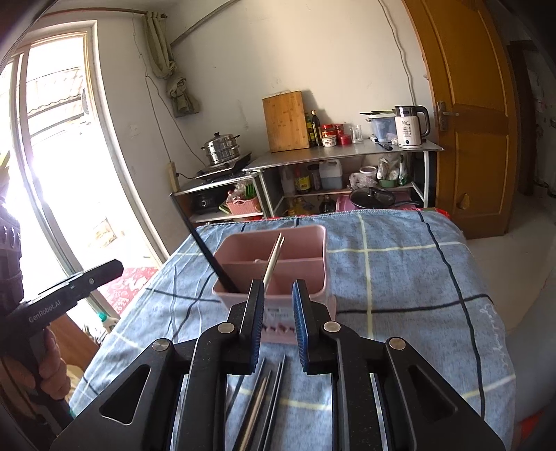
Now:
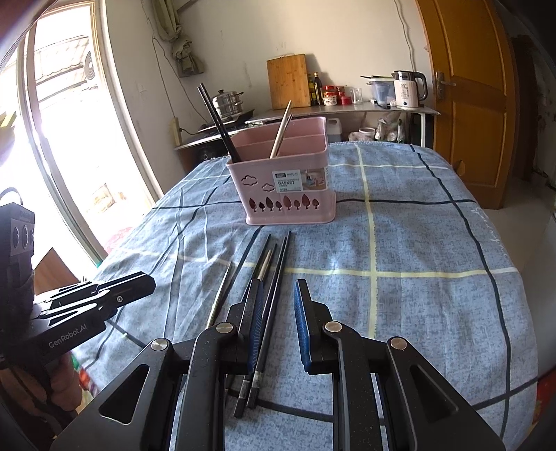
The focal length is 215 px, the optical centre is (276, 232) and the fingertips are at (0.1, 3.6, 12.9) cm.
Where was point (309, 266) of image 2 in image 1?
[303, 399]
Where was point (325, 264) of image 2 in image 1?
[319, 398]
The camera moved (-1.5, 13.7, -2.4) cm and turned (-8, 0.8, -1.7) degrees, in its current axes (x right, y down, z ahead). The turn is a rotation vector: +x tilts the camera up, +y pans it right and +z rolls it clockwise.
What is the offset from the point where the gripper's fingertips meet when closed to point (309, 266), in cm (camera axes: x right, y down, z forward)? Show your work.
Same point in image 1: (303, 399)
Lens distortion: too large to triangulate
Depth by eye ≈ 25.6 cm
Right of the camera = (x - centre x) * depth / focal length = (309 - 276) * 25.6 / 215 = 3.9 cm
Down from the camera = (y - centre y) * depth / focal length = (266 - 232) * 25.6 / 215 = 4.0 cm
From the fingertips = (right, down, depth) - fingertips = (3.9, 4.0, 25.6) - (0.1, 3.6, 12.9) = (3.8, 0.4, 12.7) cm
Between the fingers? no
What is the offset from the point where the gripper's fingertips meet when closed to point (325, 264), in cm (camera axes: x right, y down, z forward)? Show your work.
Same point in image 1: (319, 398)
Lens distortion: too large to triangulate
Depth by eye ≈ 25.3 cm
Right of the camera ≈ 5.9 cm
Down from the camera ≈ 3.9 cm
From the fingertips = (right, down, depth) - fingertips = (5.9, 3.9, 25.3) - (0.1, 3.6, 12.9) = (5.8, 0.3, 12.4) cm
Between the fingers? no
